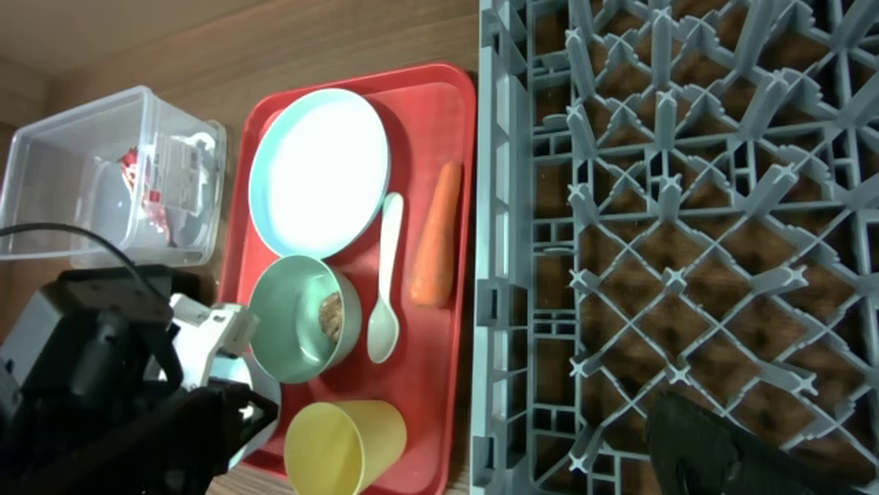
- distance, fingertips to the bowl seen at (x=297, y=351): 38.2 cm.
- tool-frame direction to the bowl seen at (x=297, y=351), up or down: Down.
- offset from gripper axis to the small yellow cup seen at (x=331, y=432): Left 8.5 cm, down 21.5 cm.
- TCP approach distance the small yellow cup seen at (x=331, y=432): 19.3 cm.
